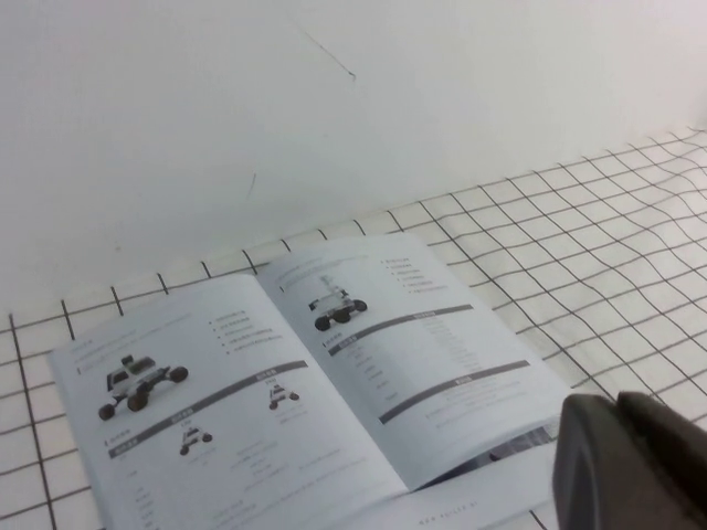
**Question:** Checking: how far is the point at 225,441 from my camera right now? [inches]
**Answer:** 21.3 inches.

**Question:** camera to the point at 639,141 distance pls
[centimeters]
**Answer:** 104.3 centimeters.

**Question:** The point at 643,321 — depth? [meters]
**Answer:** 0.730 meters.

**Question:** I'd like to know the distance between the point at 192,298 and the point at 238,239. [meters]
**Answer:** 0.118 meters.

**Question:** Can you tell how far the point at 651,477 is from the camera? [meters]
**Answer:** 0.083 meters.

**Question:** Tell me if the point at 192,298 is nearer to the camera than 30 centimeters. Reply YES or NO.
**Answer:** NO.

